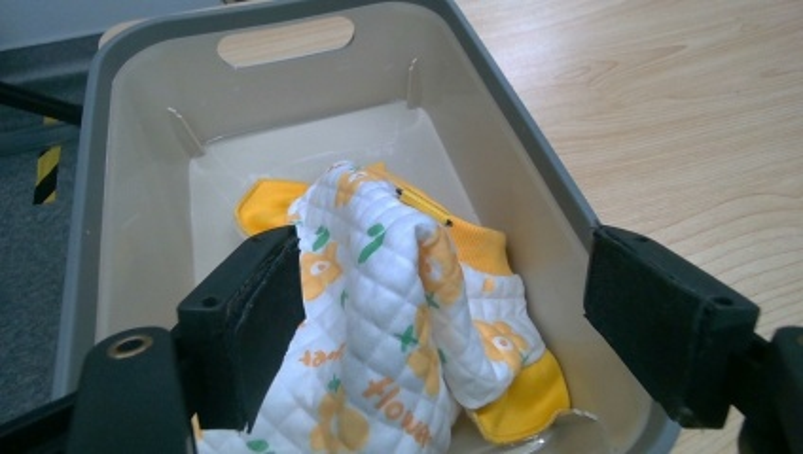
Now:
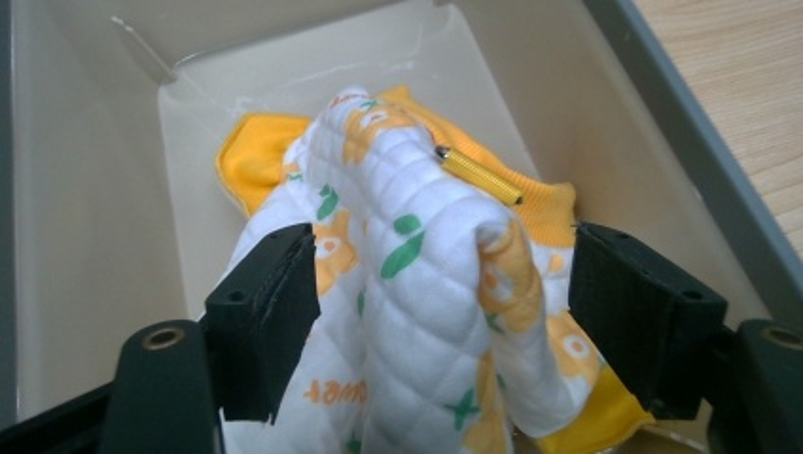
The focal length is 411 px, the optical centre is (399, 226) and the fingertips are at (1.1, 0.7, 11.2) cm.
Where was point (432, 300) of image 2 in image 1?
[388, 269]
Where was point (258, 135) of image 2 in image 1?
[268, 195]
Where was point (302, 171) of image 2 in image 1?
[302, 219]
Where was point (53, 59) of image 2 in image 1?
[129, 133]
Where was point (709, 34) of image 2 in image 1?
[609, 135]
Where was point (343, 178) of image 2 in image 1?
[334, 218]
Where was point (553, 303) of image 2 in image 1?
[488, 315]
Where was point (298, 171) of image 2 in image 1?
[299, 218]
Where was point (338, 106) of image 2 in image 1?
[332, 171]
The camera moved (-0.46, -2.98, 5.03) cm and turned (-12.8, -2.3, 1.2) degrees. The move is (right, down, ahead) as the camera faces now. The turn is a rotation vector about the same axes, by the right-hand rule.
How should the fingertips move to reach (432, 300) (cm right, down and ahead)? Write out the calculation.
In image 1: (388, 269)
Lens distortion: small
Corrected for the turn = (388, 269) rotated by (12.8, 2.3, -1.2) degrees = (405, 177)
Parallax in y = 177 - 300 = -123 px
Pixels from centre = 177 - 226 = -49 px
Depth = (focal length · move down - pixels from centre · move ahead) / parallax = (411 · (-2.98) - (-49) · 5.03) / (-123) = (-1224.78 - (-246.47)) / (-123) = -978.31 / (-123) = 8.0 cm
Right of the camera = (x - centre x) · depth / focal length = (432 - 399) · 8.0 / 411 = 0.6 cm
Down from the camera = (y - centre y) · depth / focal length = (300 - 226) · 8.0 / 411 = 1.4 cm
From the fingertips = (right, down, depth) - fingertips = (0.6, 1.4, 8.0) - (1.1, 0.7, 11.2) = (-0.5, 0.7, -3.2) cm
Between the fingers? maybe
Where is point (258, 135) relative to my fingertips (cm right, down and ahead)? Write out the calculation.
In image 1: (268, 195)
Lens distortion: small
Corrected for the turn = (268, 195) rotated by (12.8, 2.3, -1.2) degrees = (279, 103)
Parallax in y = 103 - 135 = -32 px
Pixels from centre = 103 - 226 = -123 px
Depth = (focal length · move down - pixels from centre · move ahead) / parallax = (411 · (-2.98) - (-123) · 5.03) / (-32) = (-1224.78 - (-618.69)) / (-32) = -606.09 / (-32) = 18.9 cm
Right of the camera = (x - centre x) · depth / focal length = (258 - 399) · 18.9 / 411 = -6.5 cm
Down from the camera = (y - centre y) · depth / focal length = (135 - 226) · 18.9 / 411 = -4.2 cm
From the fingertips = (right, down, depth) - fingertips = (-6.5, -4.2, 18.9) - (1.1, 0.7, 11.2) = (-7.6, -4.9, 7.7) cm
Between the fingers? no
